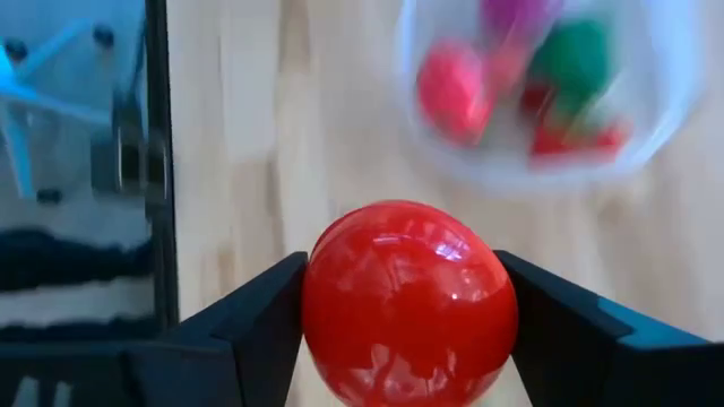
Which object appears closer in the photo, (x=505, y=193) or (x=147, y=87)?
(x=505, y=193)

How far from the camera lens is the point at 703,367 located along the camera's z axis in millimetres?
45

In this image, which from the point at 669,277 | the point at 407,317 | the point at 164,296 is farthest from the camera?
the point at 164,296

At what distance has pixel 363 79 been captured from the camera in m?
0.299

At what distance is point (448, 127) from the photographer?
259mm

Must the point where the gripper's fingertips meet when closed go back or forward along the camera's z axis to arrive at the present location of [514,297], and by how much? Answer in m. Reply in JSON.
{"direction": "back", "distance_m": 0.023}

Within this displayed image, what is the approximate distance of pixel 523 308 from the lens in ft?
0.282

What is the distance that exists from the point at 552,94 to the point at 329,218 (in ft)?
0.598

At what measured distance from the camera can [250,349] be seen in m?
0.066

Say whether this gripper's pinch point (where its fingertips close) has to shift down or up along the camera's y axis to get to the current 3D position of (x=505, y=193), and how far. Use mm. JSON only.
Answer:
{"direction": "up", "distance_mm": 27}

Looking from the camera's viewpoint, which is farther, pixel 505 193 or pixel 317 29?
pixel 317 29

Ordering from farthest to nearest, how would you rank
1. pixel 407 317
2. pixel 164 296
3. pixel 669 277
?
pixel 164 296 > pixel 669 277 > pixel 407 317

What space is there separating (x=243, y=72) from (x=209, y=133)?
2.39 inches

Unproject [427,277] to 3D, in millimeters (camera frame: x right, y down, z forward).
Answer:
(13, 15, 78)

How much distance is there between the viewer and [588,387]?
66 millimetres

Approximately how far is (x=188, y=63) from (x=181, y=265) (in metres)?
0.180

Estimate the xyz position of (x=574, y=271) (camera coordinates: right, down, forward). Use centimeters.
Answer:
(14.4, 4.5, 25.1)

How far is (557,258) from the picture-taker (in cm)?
25.4

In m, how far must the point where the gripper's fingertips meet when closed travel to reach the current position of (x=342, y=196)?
0.182

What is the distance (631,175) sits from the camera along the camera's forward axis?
254 mm

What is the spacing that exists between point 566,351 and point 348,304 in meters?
0.044

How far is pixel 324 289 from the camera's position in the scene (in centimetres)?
8.4

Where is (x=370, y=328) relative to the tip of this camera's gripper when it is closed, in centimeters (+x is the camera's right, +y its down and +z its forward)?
(-0.9, 0.7, -3.1)

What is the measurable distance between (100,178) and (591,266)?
356mm

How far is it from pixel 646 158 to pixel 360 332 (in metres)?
0.271

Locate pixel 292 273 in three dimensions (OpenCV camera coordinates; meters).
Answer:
(-0.018, 0.016, 0.090)

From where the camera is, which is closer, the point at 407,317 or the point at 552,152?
the point at 407,317
